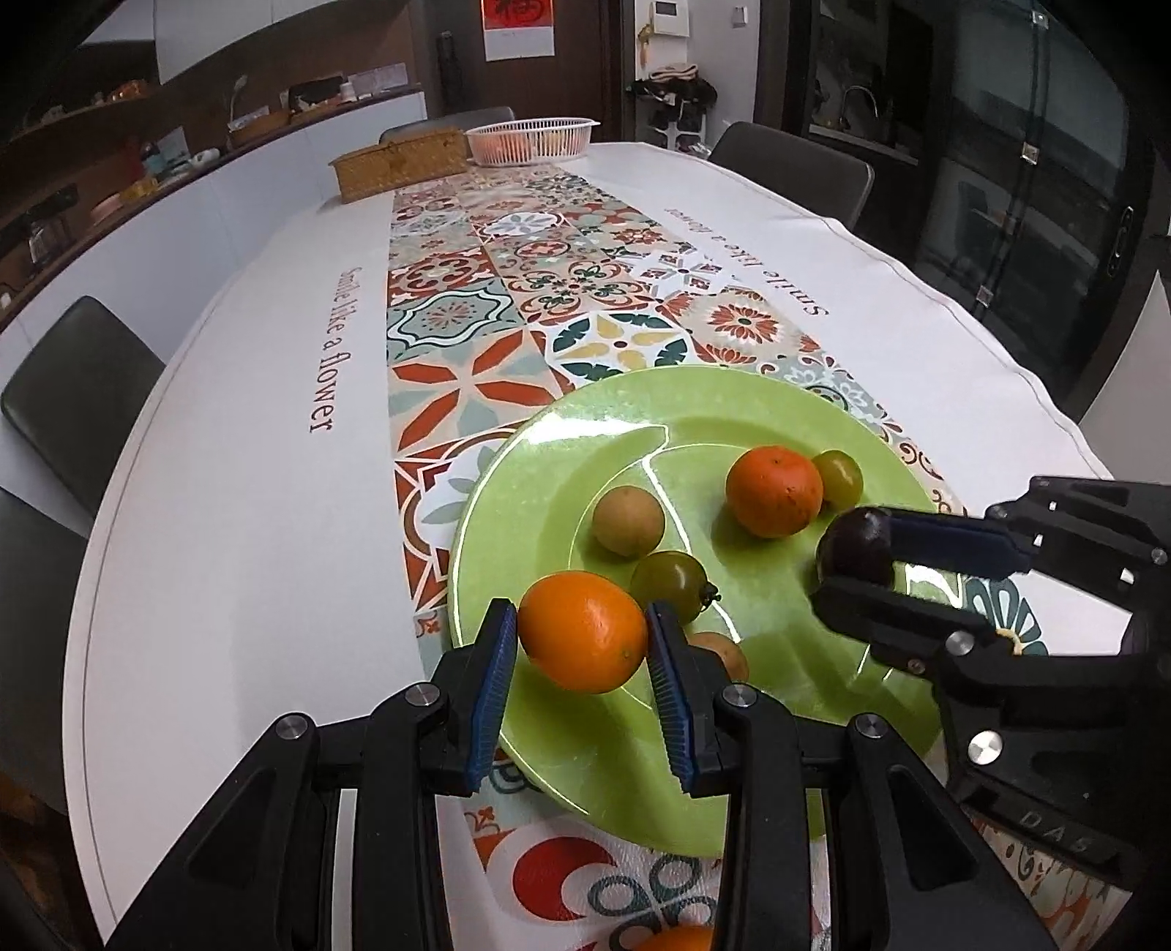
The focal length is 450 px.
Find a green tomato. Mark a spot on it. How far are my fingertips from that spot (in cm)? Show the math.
Where the fingertips would meet: pixel (580, 614), depth ≈ 13.1 cm
Green tomato: pixel (670, 577), depth ≈ 14.7 cm
Ahead = object depth - fingertip depth = 14.7 - 13.1 = 1.6 cm
Right of the fingertips ≈ 3.0 cm
Down from the fingertips ≈ -0.8 cm
Distance = sqrt(ahead^2 + right^2 + down^2) = sqrt(1.6^2 + 3.0^2 + (-0.8)^2) = 3.5 cm
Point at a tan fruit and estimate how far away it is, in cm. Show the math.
Pixel: (629, 521)
Edge pixels: (596, 505), (661, 538)
Apparent size = sqrt((661 - 596)^2 + (538 - 505)^2) = 73 px
True size ≈ 2.7 cm
Depth = focal length * true size / apparent size = 450 * 2.7 / 73 = 16.6 cm
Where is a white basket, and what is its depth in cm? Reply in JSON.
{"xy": [533, 139], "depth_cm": 64.3}
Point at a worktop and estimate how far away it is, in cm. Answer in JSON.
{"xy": [242, 409], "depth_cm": 26.2}
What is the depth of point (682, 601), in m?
0.145
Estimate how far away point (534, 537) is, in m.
0.175
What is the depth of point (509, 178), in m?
0.595
